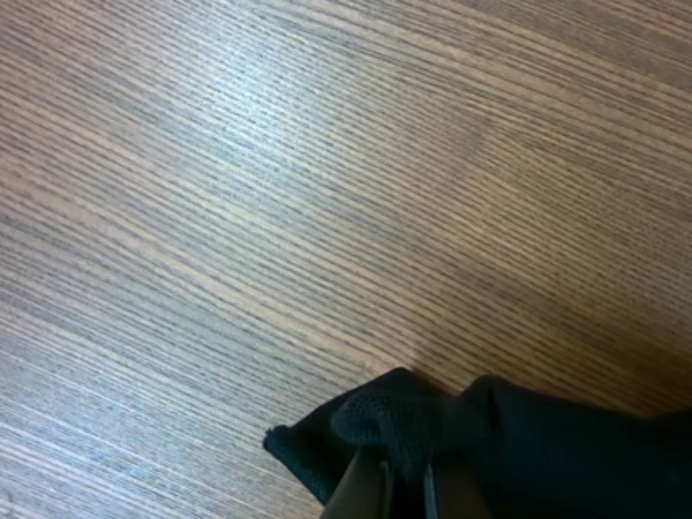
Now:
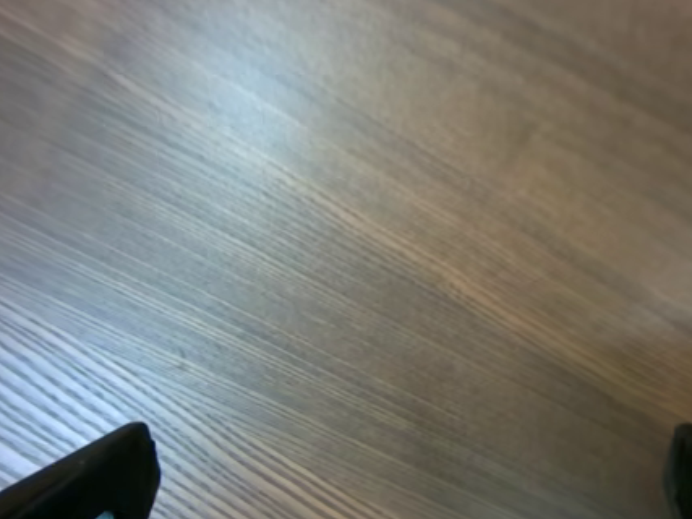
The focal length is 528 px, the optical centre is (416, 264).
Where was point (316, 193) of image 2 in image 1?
[171, 256]
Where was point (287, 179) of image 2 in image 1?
[128, 238]
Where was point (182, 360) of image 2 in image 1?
[10, 506]
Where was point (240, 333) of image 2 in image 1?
[85, 463]
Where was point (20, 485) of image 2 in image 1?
on the gripper
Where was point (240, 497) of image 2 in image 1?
out of view
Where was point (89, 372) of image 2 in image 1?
out of view
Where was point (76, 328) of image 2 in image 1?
out of view
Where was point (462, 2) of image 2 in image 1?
out of view
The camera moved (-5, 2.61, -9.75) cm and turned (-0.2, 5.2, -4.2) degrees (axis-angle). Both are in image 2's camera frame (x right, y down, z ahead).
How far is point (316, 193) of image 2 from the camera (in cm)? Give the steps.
In image 1: (171, 256)
Lens distortion: small
Corrected for the turn = (171, 256) rotated by (0.2, -5.2, 4.2) degrees = (111, 233)
Disparity in x = 111 - 316 = -205 px
Pixels from centre = 111 - 416 = -305 px
Depth = (focal length * move right - pixels from centre * move ahead) / disparity = (528 * (-5) - (-305) * (-9.75)) / (-205) = (-2640 - 2973.75) / (-205) = -5613.75 / (-205) = 27.4 cm
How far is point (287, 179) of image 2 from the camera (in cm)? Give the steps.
In image 1: (128, 238)
Lens distortion: small
Corrected for the turn = (128, 238) rotated by (0.2, -5.2, 4.2) degrees = (65, 211)
Disparity in x = 65 - 287 = -222 px
Pixels from centre = 65 - 416 = -351 px
Depth = (focal length * move right - pixels from centre * move ahead) / disparity = (528 * (-5) - (-351) * (-9.75)) / (-222) = (-2640 - 3422.25) / (-222) = -6062.25 / (-222) = 27.3 cm
